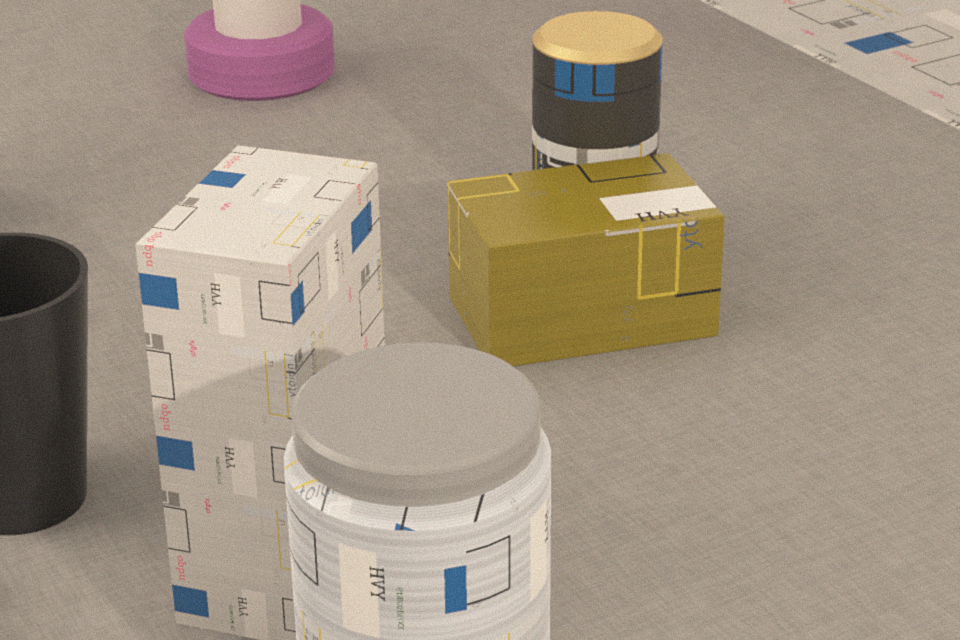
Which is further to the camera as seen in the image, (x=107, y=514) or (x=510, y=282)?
(x=510, y=282)

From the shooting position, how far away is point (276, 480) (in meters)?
0.729

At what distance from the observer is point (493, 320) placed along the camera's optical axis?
936 millimetres

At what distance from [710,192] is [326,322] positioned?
442 mm

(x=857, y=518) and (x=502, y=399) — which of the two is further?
(x=857, y=518)

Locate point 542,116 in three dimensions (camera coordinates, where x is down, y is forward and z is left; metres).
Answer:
(-0.104, 1.008, -0.032)

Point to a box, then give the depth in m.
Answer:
(584, 259), 0.934 m

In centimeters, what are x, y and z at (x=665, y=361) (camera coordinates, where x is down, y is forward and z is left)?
(2.0, 95.5, -8.9)

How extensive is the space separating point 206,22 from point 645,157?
0.387m

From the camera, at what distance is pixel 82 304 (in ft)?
2.642

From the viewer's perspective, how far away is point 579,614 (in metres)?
0.783

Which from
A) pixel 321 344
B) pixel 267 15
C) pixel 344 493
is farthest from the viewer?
pixel 267 15

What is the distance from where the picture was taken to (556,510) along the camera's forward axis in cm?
84.6

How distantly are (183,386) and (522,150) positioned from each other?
0.487m

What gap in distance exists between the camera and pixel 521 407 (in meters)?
0.629

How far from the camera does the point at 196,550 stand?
2.487 feet

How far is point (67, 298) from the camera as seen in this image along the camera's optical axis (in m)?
0.790

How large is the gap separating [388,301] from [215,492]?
0.285 metres
